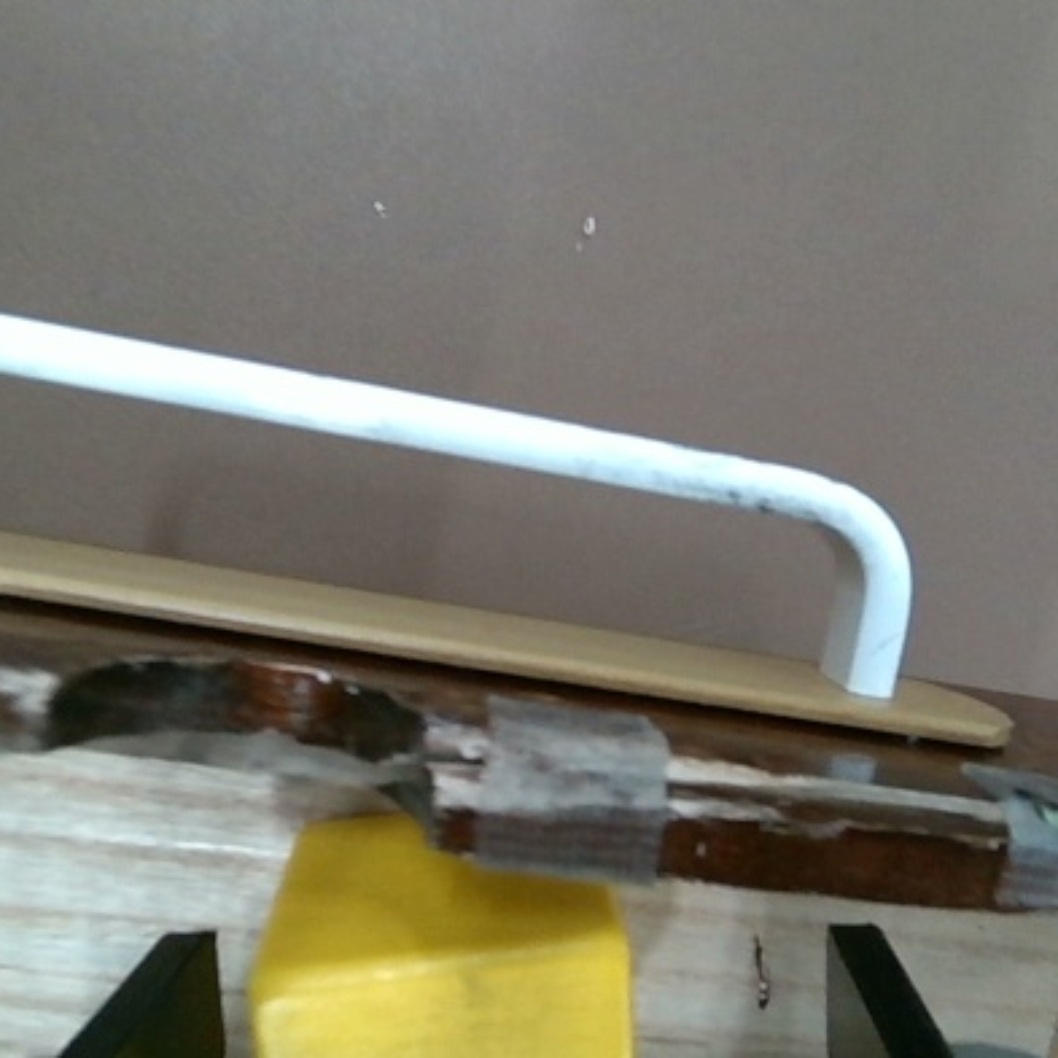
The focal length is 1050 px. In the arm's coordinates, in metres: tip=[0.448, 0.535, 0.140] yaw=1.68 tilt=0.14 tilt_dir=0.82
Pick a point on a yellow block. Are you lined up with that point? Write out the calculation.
Yellow block: pixel (440, 1000)
Where the gripper would land: (525, 946)
Error right in the image ≈ -0.011 m
Error up in the image ≈ 0.012 m (as if seen from straight overhead; perspective puts the point's pixel below the landing spot)
Image right, in the arm's axes = (cos(yaw), sin(yaw)) = (cos(1.68), sin(1.68)) = (-0.109, 0.994)
Image up, in the arm's axes = (-sin(yaw), cos(yaw)) = (-0.994, -0.109)
Move = error right · image right + error up · image up = -0.011 · (-0.109, 0.994) + 0.012 · (-0.994, -0.109) = (-0.011, -0.012) m
Goal = tip + move = (0.448, 0.535) + (-0.011, -0.012) = (0.437, 0.523) m
Distance to move = √((-0.011)² + (-0.012)²) = 0.016 m
Lined up (within 0.02 m)? 0.016 < 0.02, so yes
